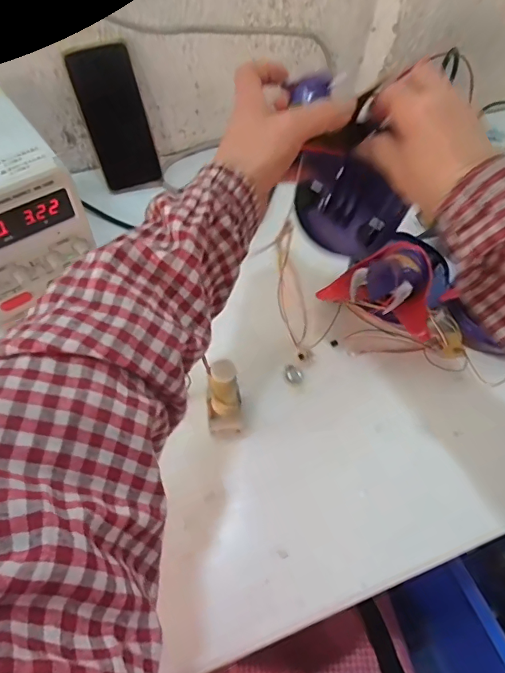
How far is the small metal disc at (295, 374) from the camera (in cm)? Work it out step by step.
Edges: (293, 364), (293, 385)
True span parallel to the image plane ~ 2.1 cm
Apparent span = 385 - 364 = 21 px
Focal length ~ 460 px
Distance from the camera = focal length * true span / apparent span = 460 * 2.1 / 21 = 46.0 cm
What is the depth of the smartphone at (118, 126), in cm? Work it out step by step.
Edges: (91, 46), (133, 190)
True span parallel to the image plane ~ 18.6 cm
Apparent span = sqrt((133 - 91)**2 + (190 - 46)**2) = 150 px
Distance from the camera = focal length * true span / apparent span = 460 * 18.6 / 150 = 57.0 cm
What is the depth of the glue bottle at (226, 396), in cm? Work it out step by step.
Edges: (221, 359), (226, 435)
True span parallel to the image plane ~ 6.8 cm
Apparent span = sqrt((226 - 221)**2 + (435 - 359)**2) = 76 px
Distance from the camera = focal length * true span / apparent span = 460 * 6.8 / 76 = 41.2 cm
